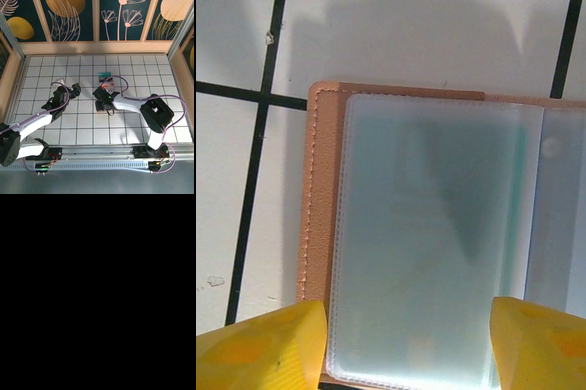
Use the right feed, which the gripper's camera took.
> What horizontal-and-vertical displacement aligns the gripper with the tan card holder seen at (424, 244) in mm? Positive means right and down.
6, -12
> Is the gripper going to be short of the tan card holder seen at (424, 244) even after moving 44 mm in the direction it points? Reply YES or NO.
NO.
